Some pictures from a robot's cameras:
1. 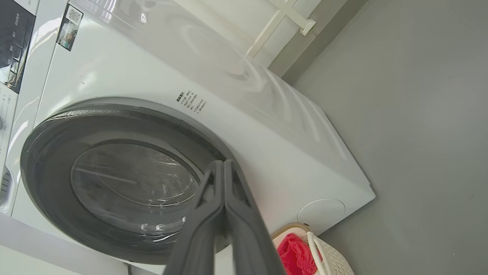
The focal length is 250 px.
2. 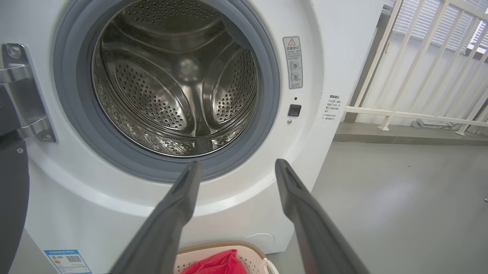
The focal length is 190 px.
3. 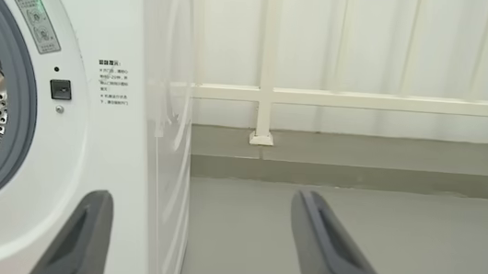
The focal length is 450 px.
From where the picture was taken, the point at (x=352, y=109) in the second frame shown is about 57.1 in away.
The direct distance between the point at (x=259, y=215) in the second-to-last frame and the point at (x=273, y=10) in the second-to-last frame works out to 15.6 in.
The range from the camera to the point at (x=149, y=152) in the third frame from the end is 19.6 in.
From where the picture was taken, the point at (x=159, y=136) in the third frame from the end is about 16.3 in away.
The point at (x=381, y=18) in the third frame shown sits 51.3 in from the camera.
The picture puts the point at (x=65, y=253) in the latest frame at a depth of 3.2 in.
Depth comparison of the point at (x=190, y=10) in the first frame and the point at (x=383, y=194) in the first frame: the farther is the point at (x=190, y=10) in the first frame.
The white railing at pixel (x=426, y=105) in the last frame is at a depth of 52.3 in.
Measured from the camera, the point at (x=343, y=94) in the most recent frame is 51.3 in away.
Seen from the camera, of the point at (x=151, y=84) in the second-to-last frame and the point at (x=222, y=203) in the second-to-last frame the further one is the point at (x=151, y=84) in the second-to-last frame.
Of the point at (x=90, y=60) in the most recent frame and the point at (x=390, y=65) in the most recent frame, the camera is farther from the point at (x=390, y=65) in the most recent frame.
